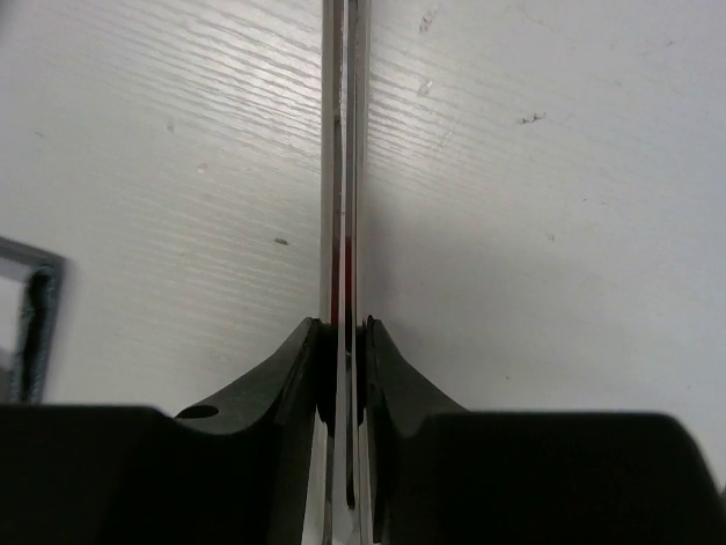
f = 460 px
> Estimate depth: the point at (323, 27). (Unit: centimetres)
~14.2cm
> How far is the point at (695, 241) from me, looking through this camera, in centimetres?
~15.8cm
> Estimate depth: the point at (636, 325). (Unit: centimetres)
~16.3cm
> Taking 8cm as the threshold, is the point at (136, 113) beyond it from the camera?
yes
